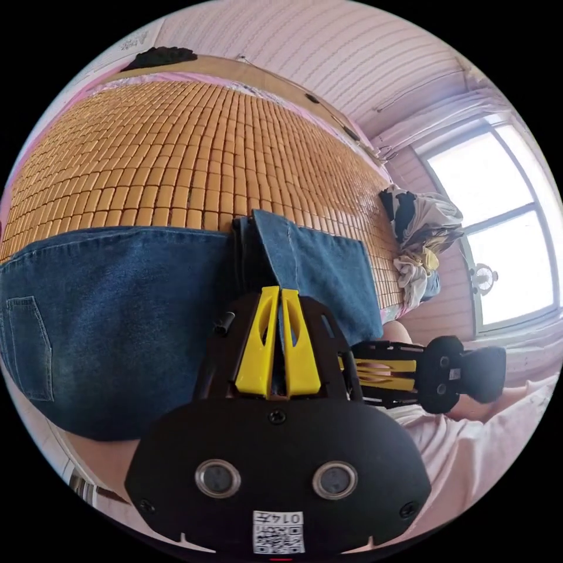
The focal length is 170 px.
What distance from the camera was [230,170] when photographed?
26.9 centimetres

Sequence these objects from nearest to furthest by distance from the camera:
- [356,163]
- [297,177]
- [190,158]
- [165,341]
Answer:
[165,341]
[190,158]
[297,177]
[356,163]

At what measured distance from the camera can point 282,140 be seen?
0.395 m

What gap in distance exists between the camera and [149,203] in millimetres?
180

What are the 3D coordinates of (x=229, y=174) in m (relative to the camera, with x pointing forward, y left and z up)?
(0.265, 0.105, 0.218)

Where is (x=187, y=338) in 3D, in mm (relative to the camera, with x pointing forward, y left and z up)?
(178, 117, -62)

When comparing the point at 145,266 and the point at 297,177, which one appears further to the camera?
the point at 297,177

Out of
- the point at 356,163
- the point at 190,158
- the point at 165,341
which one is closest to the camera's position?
the point at 165,341

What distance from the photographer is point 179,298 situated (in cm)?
18.1

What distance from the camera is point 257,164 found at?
1.035ft

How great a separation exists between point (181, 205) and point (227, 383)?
0.260 meters

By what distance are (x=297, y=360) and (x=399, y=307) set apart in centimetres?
69.1

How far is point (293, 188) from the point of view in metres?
0.360

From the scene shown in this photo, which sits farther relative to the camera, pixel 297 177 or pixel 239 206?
pixel 297 177

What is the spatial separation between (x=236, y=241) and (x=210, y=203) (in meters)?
0.084

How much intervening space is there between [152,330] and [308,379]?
18.6cm

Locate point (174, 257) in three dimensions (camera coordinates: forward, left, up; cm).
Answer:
(18.4, 14.0, 3.9)

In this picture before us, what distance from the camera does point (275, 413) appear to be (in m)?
0.048

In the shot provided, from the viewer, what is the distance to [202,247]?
20.8 cm

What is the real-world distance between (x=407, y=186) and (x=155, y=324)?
2.309 meters

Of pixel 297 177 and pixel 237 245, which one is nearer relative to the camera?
pixel 237 245

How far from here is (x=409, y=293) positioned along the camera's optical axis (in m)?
0.575

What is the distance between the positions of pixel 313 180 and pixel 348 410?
0.524 m
